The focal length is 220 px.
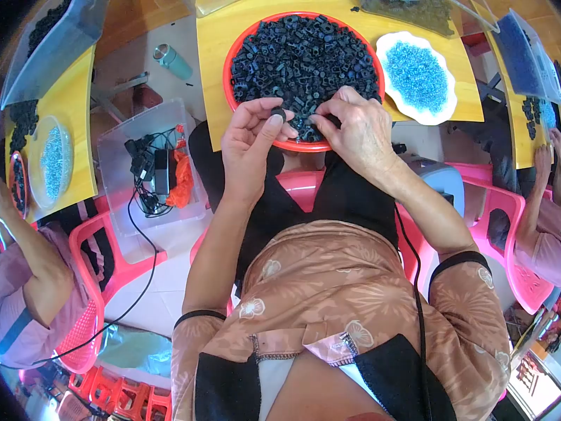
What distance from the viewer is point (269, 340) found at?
7.44 inches

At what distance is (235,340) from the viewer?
0.678 ft

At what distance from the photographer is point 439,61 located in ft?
0.84

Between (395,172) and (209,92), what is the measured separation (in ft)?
0.97

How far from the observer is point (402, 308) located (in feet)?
0.67

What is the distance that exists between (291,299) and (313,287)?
0.03 m

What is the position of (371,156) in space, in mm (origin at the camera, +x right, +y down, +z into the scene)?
(106, -64, 232)

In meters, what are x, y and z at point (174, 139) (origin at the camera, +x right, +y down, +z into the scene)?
(-0.315, -0.210, 0.565)

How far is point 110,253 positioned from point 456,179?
117.1cm

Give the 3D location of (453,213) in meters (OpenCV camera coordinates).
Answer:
(0.251, 0.004, 0.243)

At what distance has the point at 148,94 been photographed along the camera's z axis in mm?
681

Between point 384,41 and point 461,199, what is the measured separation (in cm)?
57.6

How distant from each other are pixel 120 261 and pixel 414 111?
2.917 feet

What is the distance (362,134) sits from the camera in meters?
0.22

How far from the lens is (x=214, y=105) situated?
298 millimetres

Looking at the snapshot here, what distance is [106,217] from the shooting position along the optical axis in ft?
1.77

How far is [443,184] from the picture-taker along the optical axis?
554mm
